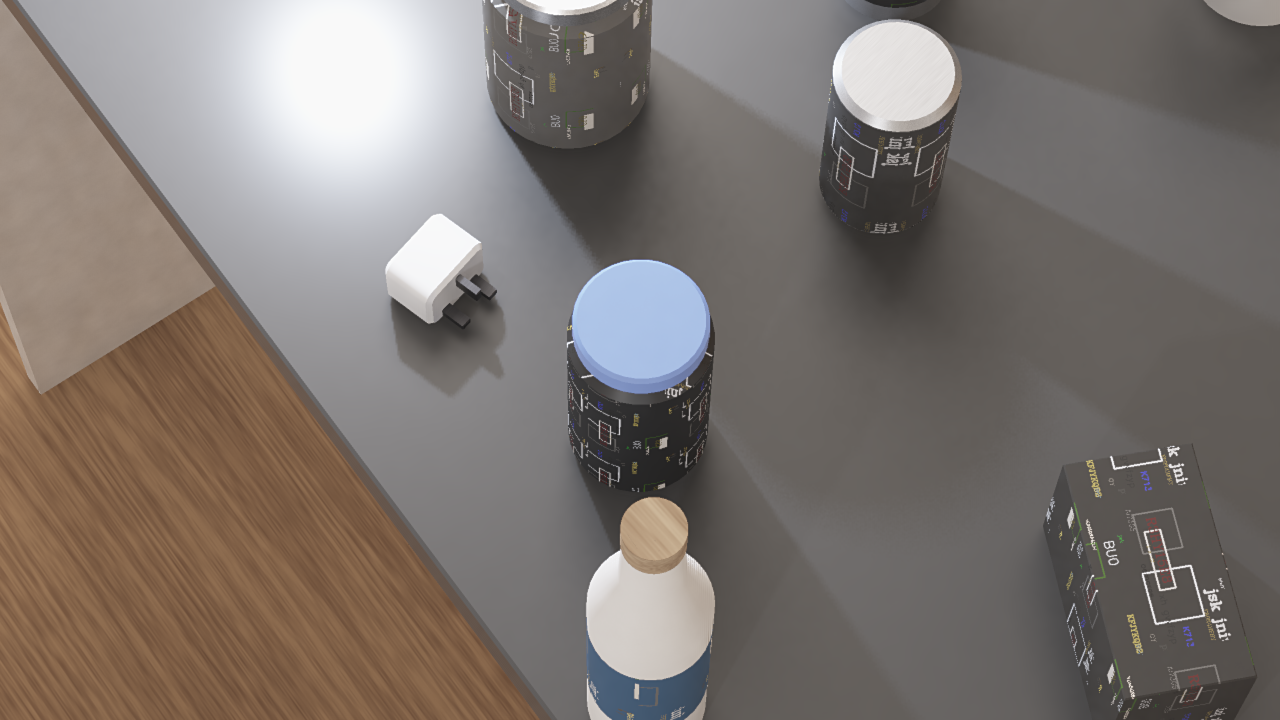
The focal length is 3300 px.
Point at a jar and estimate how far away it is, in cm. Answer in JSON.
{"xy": [639, 375], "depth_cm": 159.3}
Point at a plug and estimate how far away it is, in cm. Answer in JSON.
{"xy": [438, 272], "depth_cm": 172.9}
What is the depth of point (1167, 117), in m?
1.813
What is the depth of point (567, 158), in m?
1.797
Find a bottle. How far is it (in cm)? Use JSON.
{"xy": [649, 622], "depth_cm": 150.8}
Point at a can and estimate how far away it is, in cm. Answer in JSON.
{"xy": [889, 125], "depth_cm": 167.1}
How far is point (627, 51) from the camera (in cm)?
172.4
